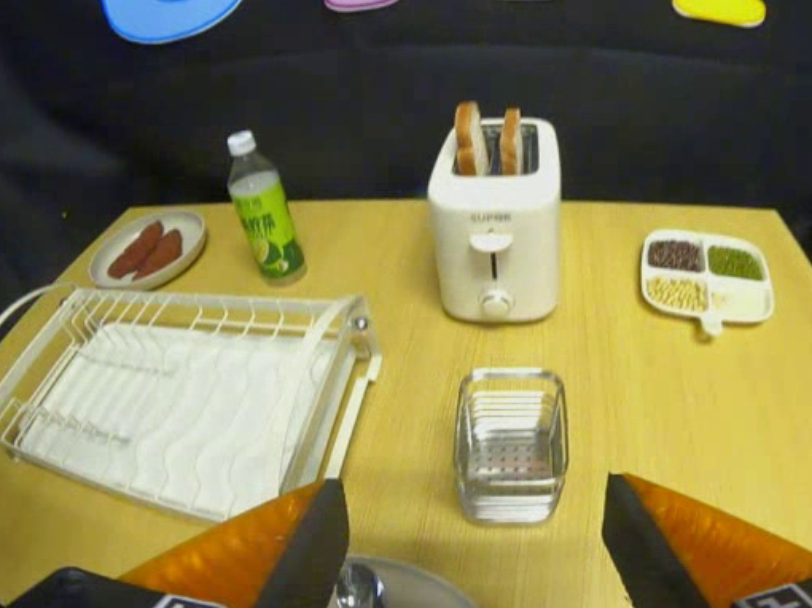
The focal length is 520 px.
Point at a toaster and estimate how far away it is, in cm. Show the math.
Location: (489, 207)
Edge pixels: (432, 219), (559, 219)
Apparent span = 559 − 432 = 127 px
Actual span ≈ 11.4 cm
Depth = focal length × actual span / apparent span = 520 × 11.4 / 127 = 46.7 cm
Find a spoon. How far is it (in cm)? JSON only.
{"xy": [362, 594], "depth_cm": 29.0}
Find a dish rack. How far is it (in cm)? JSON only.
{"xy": [171, 395], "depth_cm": 46.4}
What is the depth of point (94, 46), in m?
0.624
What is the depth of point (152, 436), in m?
0.420
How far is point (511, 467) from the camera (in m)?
0.377
